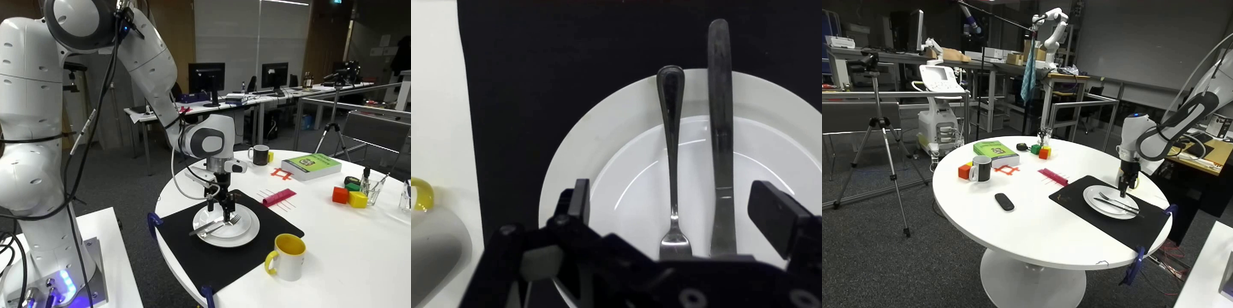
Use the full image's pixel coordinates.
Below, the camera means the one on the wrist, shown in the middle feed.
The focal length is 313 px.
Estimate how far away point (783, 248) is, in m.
0.136
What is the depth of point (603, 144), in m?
0.243
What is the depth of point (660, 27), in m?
0.237
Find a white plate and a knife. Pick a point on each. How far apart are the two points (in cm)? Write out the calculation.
White plate: at (606, 124), depth ≈ 23.8 cm
Knife: at (721, 141), depth ≈ 21.8 cm
Difference in the image plane ≈ 8.2 cm
Depth difference = 23.8 − 21.8 = 2.0 cm
Distance = √(difference in the image plane² + depth difference²) = √(8.2² + 2.0²) = 8.4 cm
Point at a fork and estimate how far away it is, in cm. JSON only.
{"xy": [673, 171], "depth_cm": 23.8}
